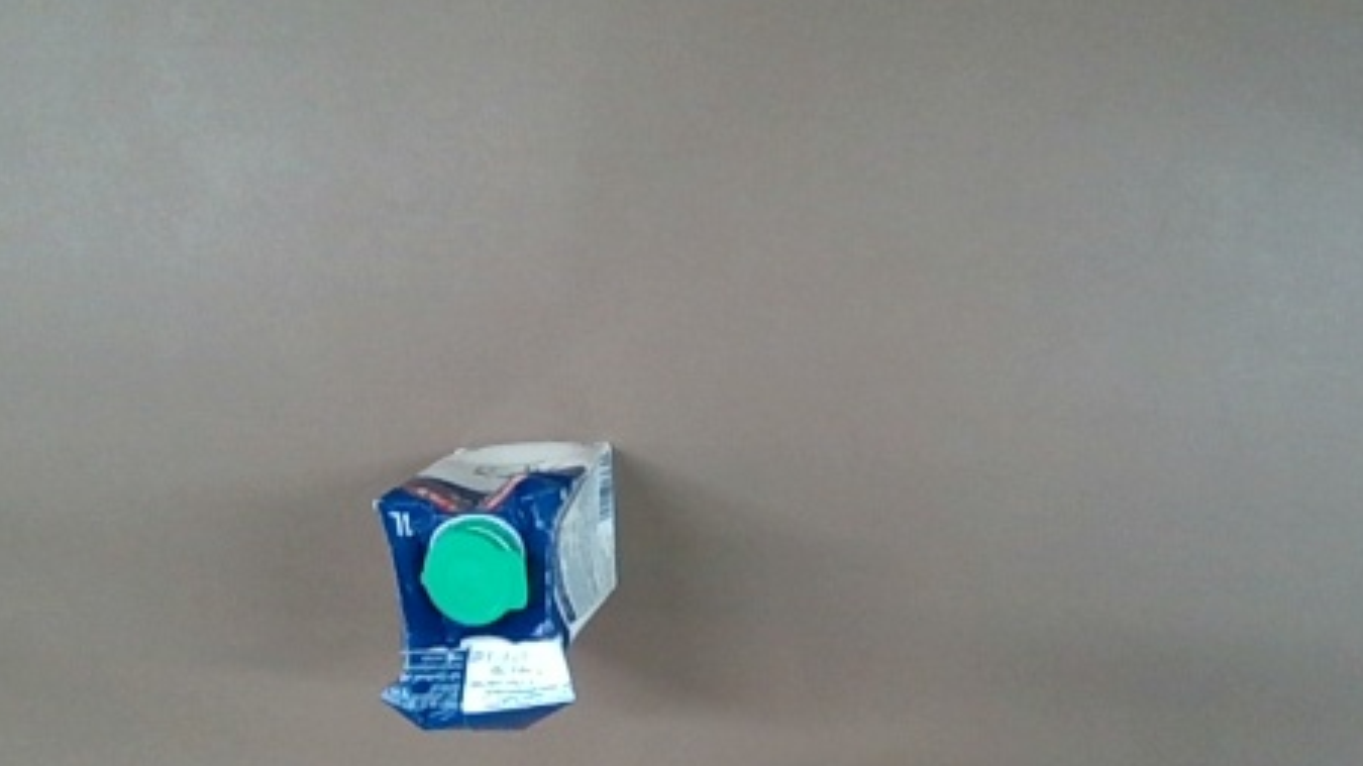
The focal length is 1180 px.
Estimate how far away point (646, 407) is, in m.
0.551
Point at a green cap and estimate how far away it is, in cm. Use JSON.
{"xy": [474, 573], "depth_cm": 36.3}
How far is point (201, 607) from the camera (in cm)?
57.6
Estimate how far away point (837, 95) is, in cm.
52.7
